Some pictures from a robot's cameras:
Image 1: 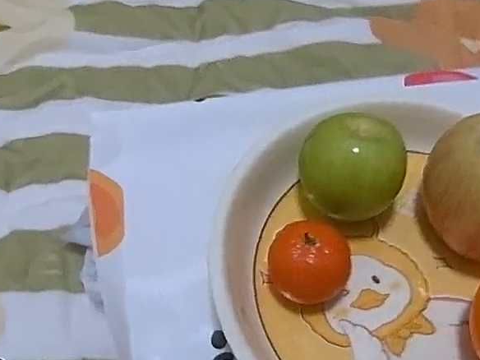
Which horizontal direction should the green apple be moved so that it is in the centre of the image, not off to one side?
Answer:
left
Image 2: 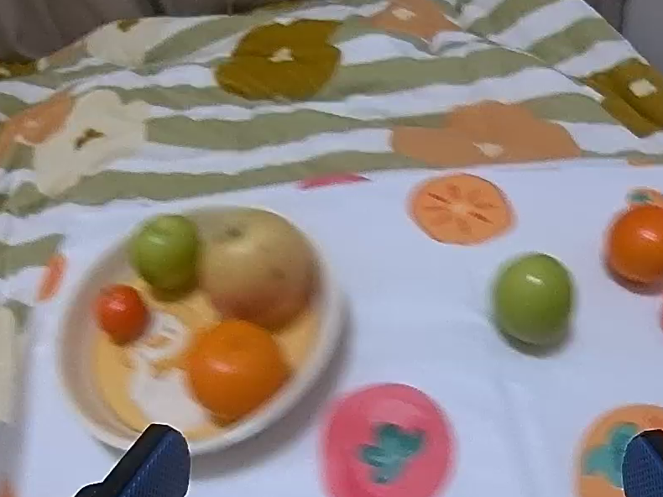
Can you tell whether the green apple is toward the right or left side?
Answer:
right
